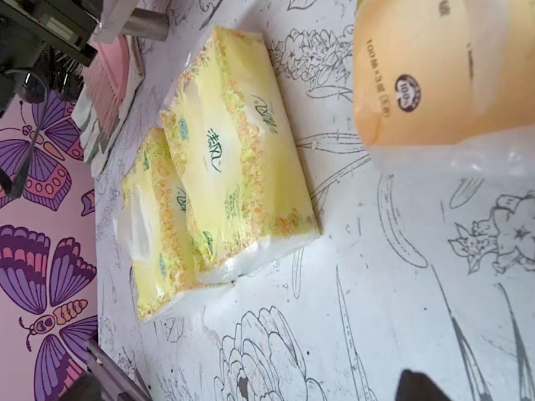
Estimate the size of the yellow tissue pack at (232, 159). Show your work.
Actual span: about 13.1 cm
Edges: (202, 48), (262, 265)
Span in pixels = sqrt((262 - 202)^2 + (265 - 48)^2) = 225 px
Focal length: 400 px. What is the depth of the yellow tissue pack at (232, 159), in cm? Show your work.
Depth = focal length * actual span / span in pixels = 400 * 13.1 / 225 = 23.3 cm
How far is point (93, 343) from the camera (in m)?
0.677
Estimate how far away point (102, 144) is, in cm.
56.0
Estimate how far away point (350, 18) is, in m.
0.201
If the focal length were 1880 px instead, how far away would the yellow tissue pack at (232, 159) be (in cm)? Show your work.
Depth = focal length * actual span / span in pixels = 1880 * 13.1 / 225 = 109.5 cm
